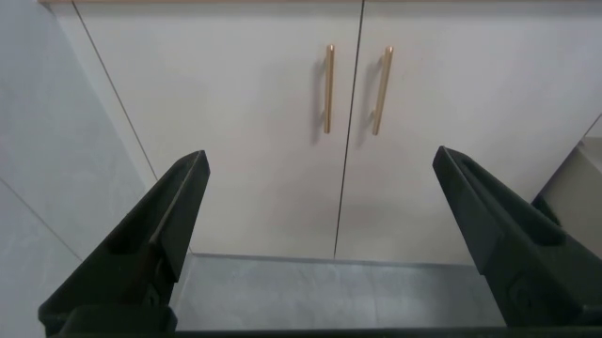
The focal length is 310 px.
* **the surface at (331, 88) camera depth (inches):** 17.1
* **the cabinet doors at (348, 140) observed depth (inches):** 21.1
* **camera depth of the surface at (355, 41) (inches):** 16.3
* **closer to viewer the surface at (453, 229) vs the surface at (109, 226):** surface at (109, 226)
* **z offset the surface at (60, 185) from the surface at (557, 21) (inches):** 2.6
